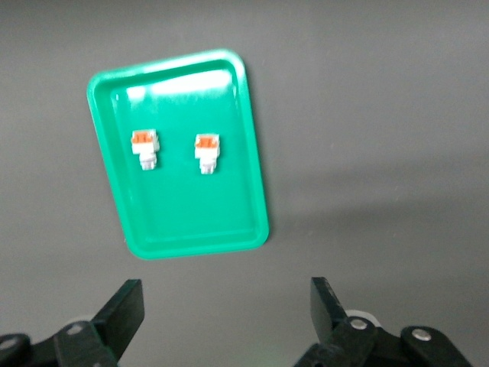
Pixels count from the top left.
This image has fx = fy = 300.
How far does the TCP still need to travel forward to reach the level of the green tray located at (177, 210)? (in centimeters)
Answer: Looks like 38.7 cm.
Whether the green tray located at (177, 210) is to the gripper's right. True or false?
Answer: False.
